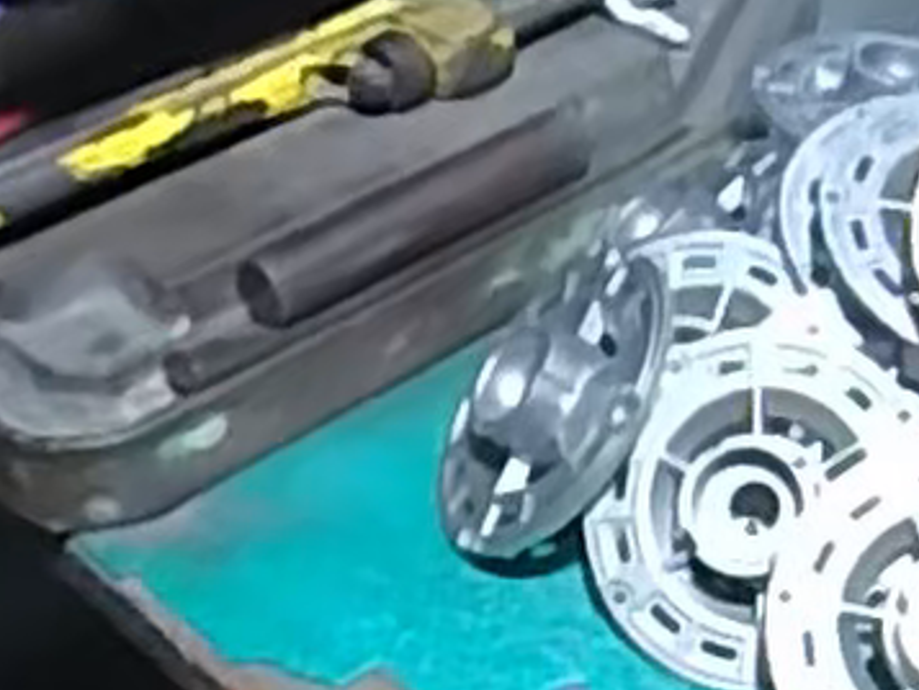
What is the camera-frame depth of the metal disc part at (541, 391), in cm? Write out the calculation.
Edge pixels: (639, 251), (473, 564)
Actual span across the line of sight ≈ 11.7 cm
Span in pixels = √((639 - 473)² + (564 - 251)²) = 354 px
Focal length ≈ 1890 px
Depth = focal length × actual span / span in pixels = 1890 × 11.7 / 354 = 62.5 cm
